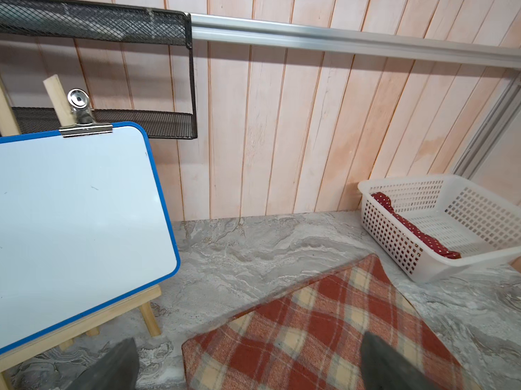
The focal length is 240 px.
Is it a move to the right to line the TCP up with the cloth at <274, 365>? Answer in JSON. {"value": true}
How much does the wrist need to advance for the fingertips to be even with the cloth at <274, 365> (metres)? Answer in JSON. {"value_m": 0.143}
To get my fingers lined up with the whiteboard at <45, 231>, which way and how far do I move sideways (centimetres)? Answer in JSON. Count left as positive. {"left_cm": 23.0}
